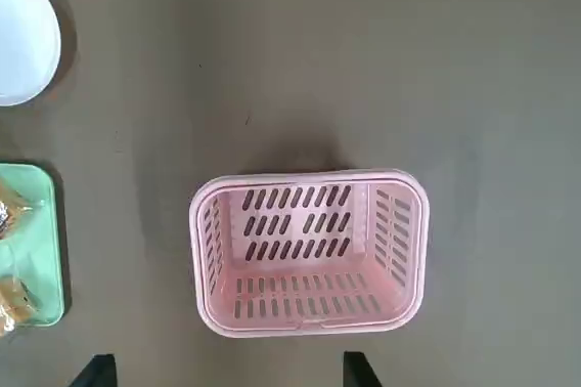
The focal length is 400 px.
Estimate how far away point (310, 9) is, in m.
0.532
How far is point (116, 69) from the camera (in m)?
0.554
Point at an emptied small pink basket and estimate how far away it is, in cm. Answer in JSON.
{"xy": [300, 253], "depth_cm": 62.1}
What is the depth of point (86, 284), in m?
0.639
